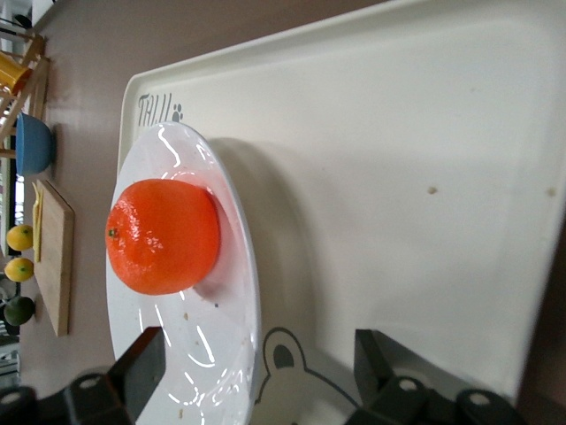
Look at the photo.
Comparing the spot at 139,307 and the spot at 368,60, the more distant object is the spot at 139,307.
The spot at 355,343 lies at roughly 14.2 cm from the camera.
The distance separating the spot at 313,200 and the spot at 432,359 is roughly 8.2 cm.
